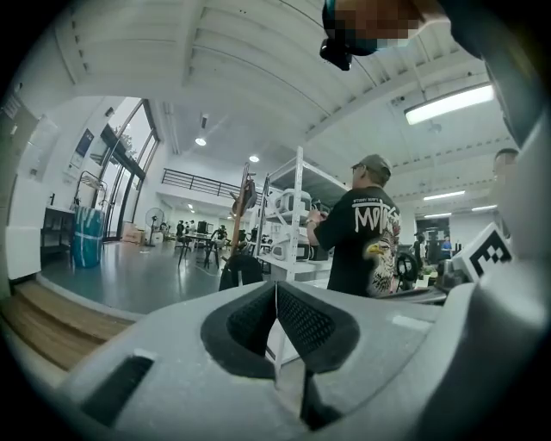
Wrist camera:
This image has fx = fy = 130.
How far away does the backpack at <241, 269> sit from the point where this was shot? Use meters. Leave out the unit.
0.738
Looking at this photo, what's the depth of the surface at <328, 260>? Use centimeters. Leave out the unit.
133.2
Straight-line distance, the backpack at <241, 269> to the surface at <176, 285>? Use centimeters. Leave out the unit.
194.0
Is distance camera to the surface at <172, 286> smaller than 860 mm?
nope
